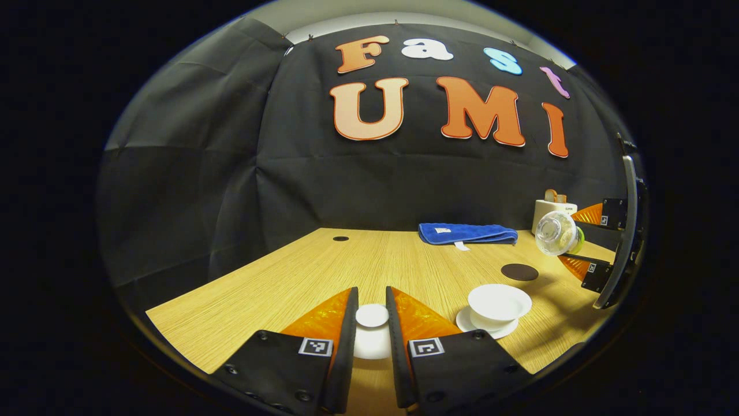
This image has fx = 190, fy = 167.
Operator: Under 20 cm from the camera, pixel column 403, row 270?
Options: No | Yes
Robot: No
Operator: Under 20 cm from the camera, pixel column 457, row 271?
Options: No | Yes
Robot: No
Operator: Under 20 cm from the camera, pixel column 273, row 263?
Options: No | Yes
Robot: No
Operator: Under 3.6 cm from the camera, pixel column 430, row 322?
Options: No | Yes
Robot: No
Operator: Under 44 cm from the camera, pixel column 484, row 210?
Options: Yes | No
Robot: No
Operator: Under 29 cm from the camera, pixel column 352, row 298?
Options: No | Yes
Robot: Yes
